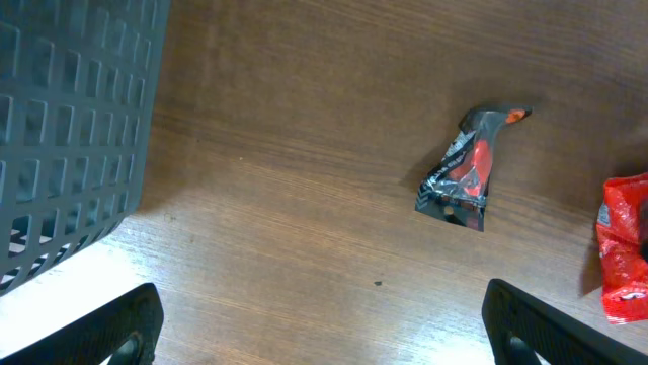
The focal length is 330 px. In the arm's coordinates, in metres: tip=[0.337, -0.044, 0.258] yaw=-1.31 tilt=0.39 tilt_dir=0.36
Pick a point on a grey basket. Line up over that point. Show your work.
Grey basket: pixel (82, 45)
Where the gripper would land: (334, 198)
Error right in the picture ≈ -0.174 m
Error up in the picture ≈ 0.118 m
Picture right, in the arm's axes = (cos(yaw), sin(yaw)) = (cos(-1.31), sin(-1.31)) = (0.258, -0.966)
Picture up, in the arm's axes = (-sin(yaw), cos(yaw)) = (0.966, 0.258)
Move = error right × picture right + error up × picture up = -0.174 × (0.258, -0.966) + 0.118 × (0.966, 0.258) = (0.069, 0.199) m
New position = tip + move = (0.337, -0.044) + (0.069, 0.199) = (0.406, 0.155) m
Distance to move = √(0.069² + 0.199²) = 0.211 m
Lined up already (within 0.02 m)? 0.211 ≥ 0.02, so no
